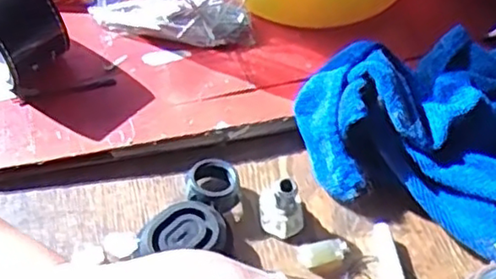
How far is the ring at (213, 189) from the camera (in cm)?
34.4
